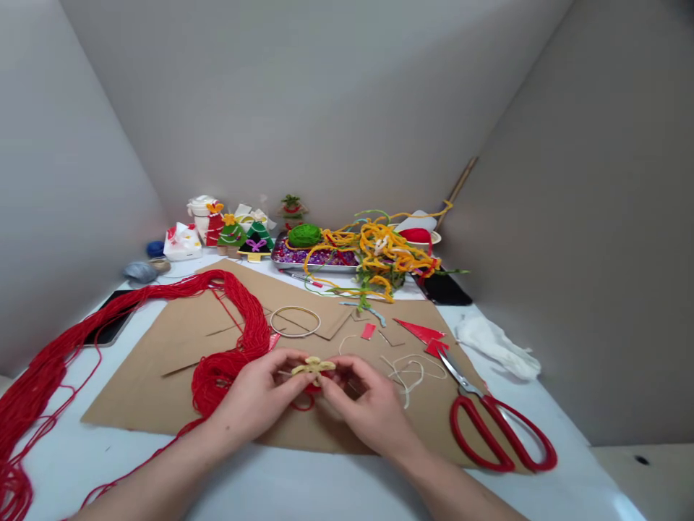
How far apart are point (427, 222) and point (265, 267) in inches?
18.19

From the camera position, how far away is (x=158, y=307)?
37.5 cm

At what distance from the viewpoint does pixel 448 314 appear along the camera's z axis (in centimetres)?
50.4

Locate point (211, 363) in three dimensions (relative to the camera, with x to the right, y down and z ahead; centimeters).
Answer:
(-19.0, 19.7, 28.2)

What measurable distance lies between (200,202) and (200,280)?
0.881 ft

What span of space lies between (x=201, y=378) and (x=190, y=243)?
0.427 m

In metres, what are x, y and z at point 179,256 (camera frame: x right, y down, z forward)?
(-0.430, -0.015, 0.495)

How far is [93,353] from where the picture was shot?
0.278 m

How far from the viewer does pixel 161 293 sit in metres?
0.385

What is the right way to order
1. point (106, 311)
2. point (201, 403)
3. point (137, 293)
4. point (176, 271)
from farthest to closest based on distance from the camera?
point (176, 271) > point (137, 293) > point (106, 311) > point (201, 403)

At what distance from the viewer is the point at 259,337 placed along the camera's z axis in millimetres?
345

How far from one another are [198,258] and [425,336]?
56.4 cm

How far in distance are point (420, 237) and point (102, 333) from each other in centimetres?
72.1

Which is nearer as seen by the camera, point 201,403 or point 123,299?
point 201,403

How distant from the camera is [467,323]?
0.492 metres

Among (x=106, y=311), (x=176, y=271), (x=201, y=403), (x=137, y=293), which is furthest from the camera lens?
(x=176, y=271)

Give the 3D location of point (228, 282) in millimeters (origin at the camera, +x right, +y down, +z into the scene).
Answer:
(-249, 64, 437)

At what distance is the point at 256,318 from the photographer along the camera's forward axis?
373 mm

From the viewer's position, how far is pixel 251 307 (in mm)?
395

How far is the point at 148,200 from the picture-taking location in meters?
0.458

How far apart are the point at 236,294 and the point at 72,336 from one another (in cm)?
29.0

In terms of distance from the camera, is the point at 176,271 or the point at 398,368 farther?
the point at 176,271
